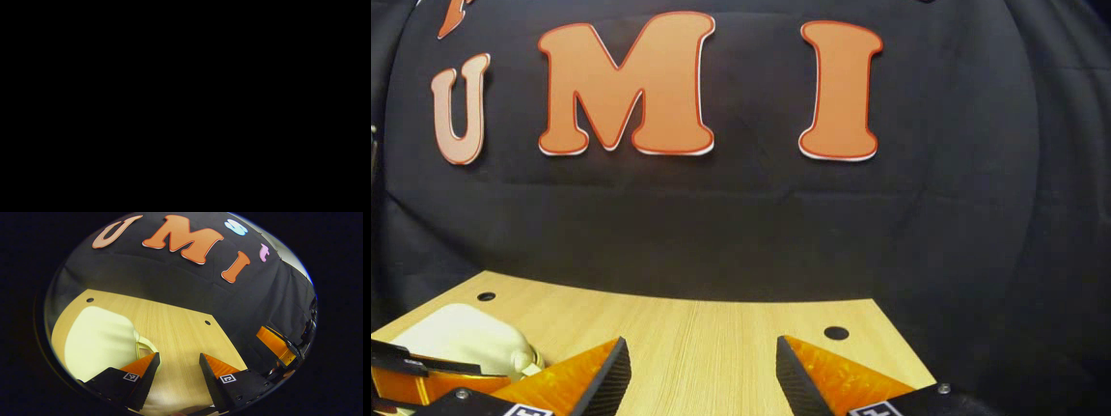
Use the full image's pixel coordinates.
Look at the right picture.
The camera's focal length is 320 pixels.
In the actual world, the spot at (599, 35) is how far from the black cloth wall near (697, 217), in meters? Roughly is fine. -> approximately 0.45 meters
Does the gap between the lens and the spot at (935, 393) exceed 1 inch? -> yep
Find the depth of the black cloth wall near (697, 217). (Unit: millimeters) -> approximately 613 millimeters
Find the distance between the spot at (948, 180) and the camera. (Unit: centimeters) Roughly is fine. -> approximately 61 centimeters
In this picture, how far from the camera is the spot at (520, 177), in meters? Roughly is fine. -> approximately 0.56 meters
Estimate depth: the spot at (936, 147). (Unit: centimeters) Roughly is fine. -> approximately 58 centimeters
